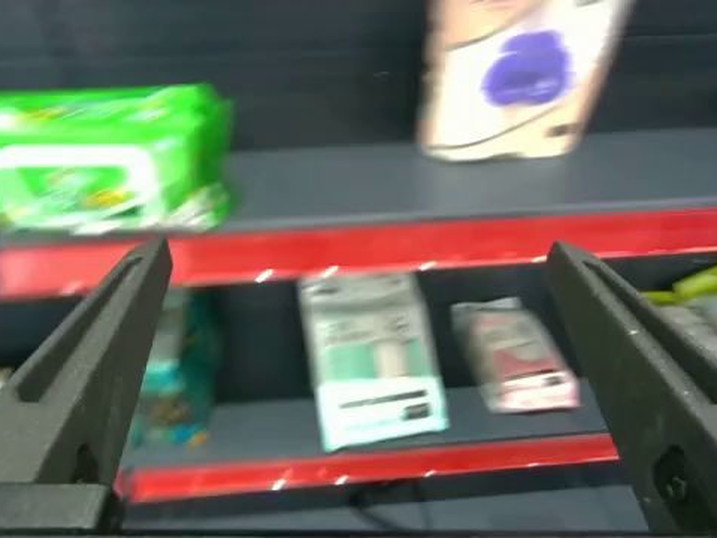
**Question:** I want the one farther from the camera, the point at (67,203) or the point at (312,290).
**Answer:** point at (312,290)

**Question:** How far from the camera would you say the point at (338,117) is? Measure in inches. Just the number.
**Answer:** 23.3

**Question:** How far would I have to move to get from the point at (338,117) to the point at (315,147) in a straight line? Measure in inches. Just the number.
**Answer:** 3.1

**Question:** The point at (138,100) — depth? Measure in inches. Just the number.
**Answer:** 14.4

**Question:** Based on this photo, what's the distance between the point at (185,36) and the point at (312,290)? Measure in inches. Just the number.
**Answer:** 14.6

